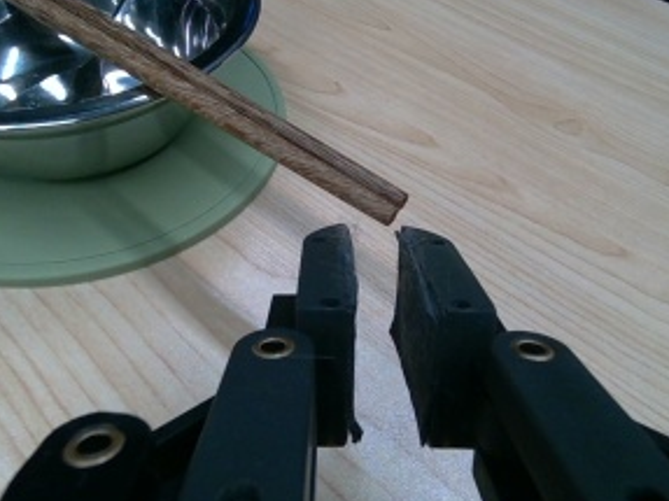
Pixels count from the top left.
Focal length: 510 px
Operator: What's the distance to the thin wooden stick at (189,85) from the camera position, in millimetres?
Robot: 125 mm
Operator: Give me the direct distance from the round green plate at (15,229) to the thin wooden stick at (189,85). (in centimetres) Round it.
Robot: 8 cm
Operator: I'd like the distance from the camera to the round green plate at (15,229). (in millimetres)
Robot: 157 mm
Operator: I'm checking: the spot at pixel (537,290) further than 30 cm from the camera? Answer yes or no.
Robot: no
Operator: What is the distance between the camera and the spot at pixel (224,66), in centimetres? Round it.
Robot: 22 cm
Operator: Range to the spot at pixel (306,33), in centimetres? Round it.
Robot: 26 cm
